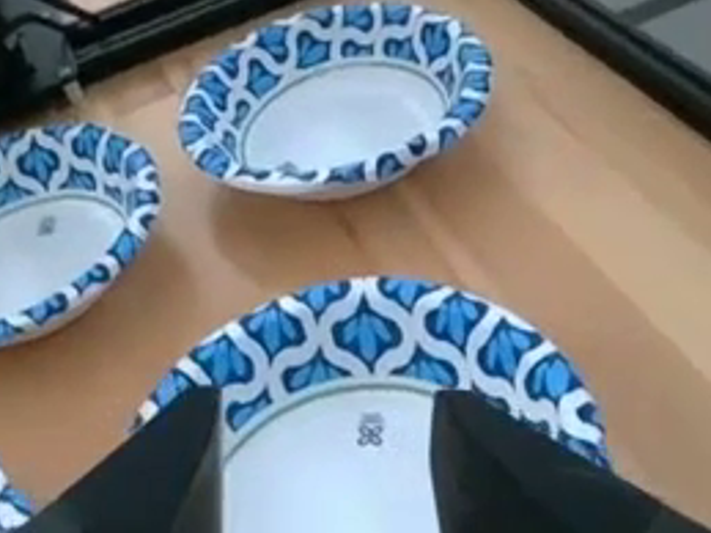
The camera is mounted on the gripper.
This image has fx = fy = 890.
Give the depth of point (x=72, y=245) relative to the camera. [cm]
About 53 cm.

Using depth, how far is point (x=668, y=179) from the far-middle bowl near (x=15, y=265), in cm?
About 38 cm.

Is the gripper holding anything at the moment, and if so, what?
Nothing that can be seen

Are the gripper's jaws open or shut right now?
The gripper is open, with a wide gap between its two dark fingers.

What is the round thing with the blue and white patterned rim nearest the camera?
A plate or shallow bowl

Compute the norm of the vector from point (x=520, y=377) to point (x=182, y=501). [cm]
About 29 cm.

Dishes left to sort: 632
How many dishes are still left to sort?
632 dishes

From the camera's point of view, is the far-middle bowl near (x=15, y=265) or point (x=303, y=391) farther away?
The far-middle bowl near (x=15, y=265).

